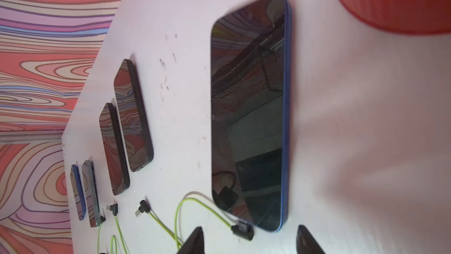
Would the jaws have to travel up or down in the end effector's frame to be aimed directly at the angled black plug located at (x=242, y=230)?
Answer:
down
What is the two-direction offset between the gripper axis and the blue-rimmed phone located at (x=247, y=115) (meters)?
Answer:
left by 0.004 m; up by 0.034 m
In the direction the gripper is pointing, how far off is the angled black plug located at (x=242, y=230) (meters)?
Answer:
approx. 0.041 m
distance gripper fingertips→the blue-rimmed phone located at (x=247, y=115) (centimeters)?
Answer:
approx. 7.9 cm
